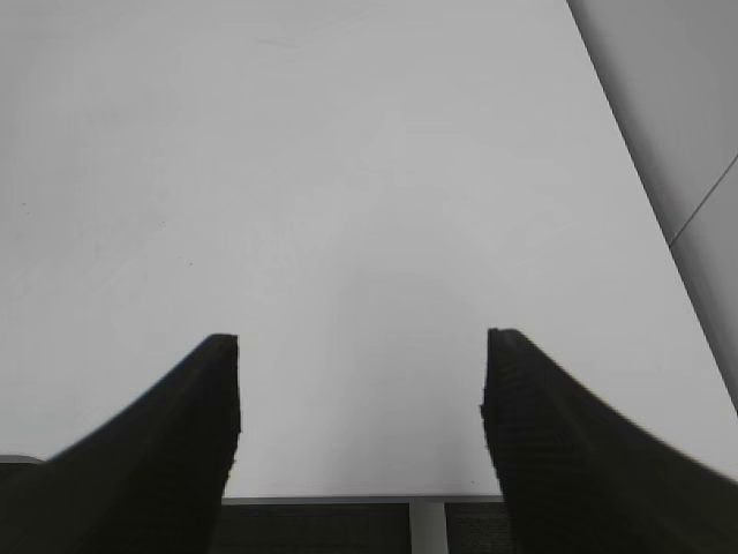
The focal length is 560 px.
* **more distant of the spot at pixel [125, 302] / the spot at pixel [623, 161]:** the spot at pixel [623, 161]
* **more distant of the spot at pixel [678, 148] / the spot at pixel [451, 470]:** the spot at pixel [678, 148]
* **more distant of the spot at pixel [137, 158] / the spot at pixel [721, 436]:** the spot at pixel [137, 158]
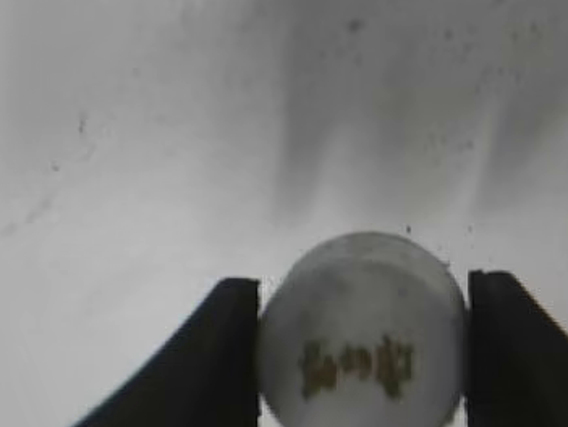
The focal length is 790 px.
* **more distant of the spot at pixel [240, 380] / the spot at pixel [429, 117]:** the spot at pixel [429, 117]
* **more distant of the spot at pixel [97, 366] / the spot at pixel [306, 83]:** the spot at pixel [97, 366]
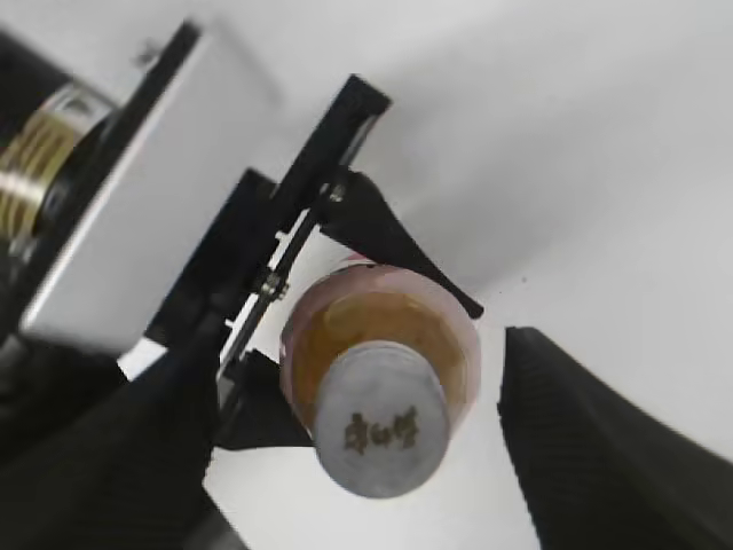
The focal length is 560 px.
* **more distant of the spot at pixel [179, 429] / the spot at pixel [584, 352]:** the spot at pixel [584, 352]
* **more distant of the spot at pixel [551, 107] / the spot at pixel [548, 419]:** the spot at pixel [551, 107]
